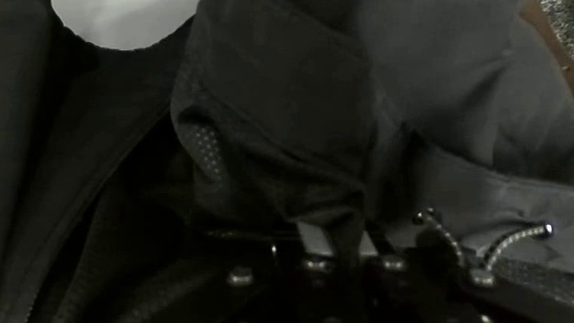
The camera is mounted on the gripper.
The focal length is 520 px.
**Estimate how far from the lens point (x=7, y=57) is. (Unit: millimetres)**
Approx. 198 mm

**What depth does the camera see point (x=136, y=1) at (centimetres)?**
Approx. 47.2 cm

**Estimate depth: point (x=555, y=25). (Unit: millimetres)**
Approx. 875 mm

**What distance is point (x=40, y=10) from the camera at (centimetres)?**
Approx. 22.0 cm

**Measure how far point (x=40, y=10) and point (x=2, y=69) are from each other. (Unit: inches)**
Approx. 1.5 in

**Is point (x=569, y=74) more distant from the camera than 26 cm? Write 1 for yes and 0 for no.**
1

